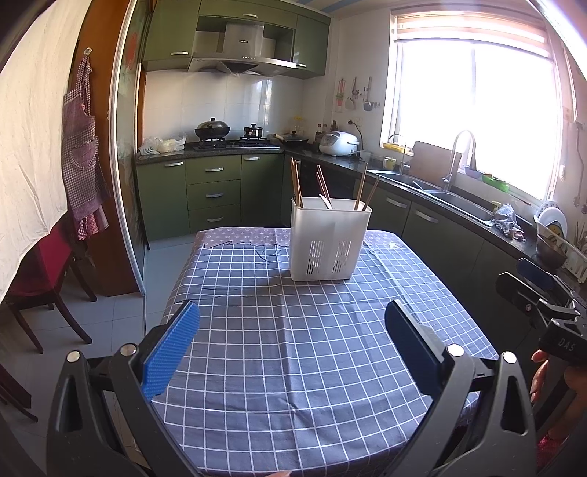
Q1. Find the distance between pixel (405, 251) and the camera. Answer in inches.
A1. about 23.8in

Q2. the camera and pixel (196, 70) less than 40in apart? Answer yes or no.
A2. no

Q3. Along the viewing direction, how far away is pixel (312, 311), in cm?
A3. about 38.3cm

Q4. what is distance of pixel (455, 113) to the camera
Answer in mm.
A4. about 1081mm

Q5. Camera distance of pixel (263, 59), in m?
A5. about 1.462m

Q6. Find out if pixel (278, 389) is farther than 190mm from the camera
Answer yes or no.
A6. yes

